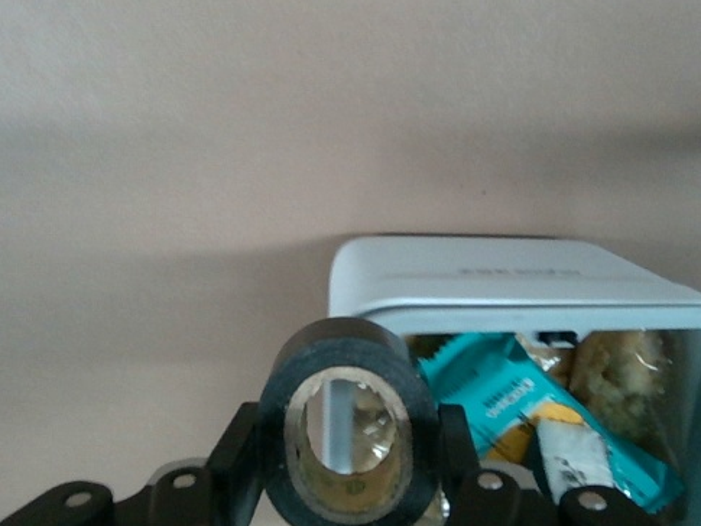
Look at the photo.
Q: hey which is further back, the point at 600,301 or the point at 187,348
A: point at 187,348
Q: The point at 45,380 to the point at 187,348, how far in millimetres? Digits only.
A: 74
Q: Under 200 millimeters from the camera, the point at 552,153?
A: no
